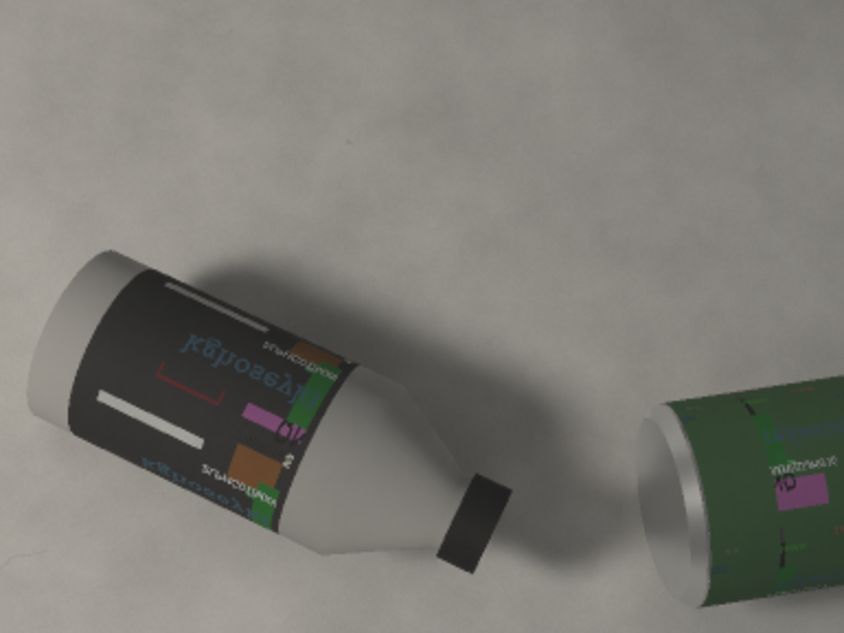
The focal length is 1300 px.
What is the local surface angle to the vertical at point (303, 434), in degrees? 83°.
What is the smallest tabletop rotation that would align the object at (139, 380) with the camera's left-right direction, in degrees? 25°.
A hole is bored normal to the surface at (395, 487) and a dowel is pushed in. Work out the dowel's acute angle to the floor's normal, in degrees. 32°.
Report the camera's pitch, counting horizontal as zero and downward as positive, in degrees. 71°.
